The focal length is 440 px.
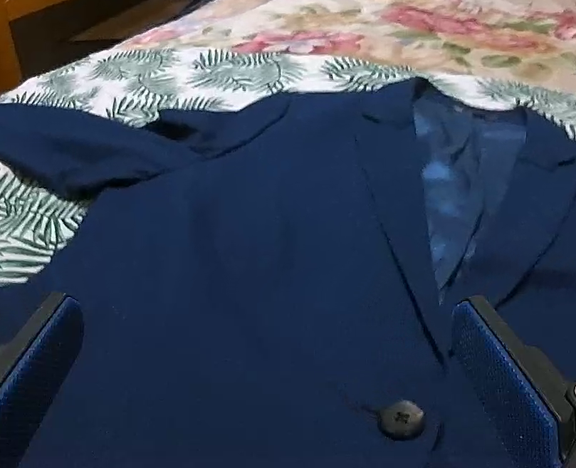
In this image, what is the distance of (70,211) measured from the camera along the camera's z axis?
325mm

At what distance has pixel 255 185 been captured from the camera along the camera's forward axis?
0.321 meters

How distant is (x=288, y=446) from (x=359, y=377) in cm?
4.6

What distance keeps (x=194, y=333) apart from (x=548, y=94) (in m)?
0.515

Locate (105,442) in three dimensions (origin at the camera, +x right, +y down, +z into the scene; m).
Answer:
(-0.075, 0.092, 0.161)

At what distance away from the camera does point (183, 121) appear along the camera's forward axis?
390mm

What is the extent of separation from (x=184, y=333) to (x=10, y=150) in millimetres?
299

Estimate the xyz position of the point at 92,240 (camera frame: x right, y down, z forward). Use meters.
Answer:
(-0.132, 0.007, 0.278)

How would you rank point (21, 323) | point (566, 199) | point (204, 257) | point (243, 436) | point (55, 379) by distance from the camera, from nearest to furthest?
1. point (55, 379)
2. point (243, 436)
3. point (21, 323)
4. point (204, 257)
5. point (566, 199)

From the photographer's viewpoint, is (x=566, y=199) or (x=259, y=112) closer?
(x=566, y=199)

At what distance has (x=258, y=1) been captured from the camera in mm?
1014

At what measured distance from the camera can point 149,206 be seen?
29.8 cm

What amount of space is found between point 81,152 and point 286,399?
292 mm

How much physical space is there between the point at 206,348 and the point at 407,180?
0.660 ft

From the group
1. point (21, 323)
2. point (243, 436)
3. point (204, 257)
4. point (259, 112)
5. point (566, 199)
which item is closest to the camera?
point (243, 436)

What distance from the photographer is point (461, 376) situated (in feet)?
0.617

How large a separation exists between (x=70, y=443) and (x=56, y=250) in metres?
0.167

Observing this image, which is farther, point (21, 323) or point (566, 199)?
point (566, 199)

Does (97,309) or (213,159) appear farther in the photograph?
(213,159)

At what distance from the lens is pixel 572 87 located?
49.7 centimetres

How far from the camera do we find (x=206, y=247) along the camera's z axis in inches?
10.49

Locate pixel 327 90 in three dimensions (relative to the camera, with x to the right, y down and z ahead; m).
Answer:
(0.048, -0.171, 0.503)

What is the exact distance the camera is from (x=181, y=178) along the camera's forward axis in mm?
324
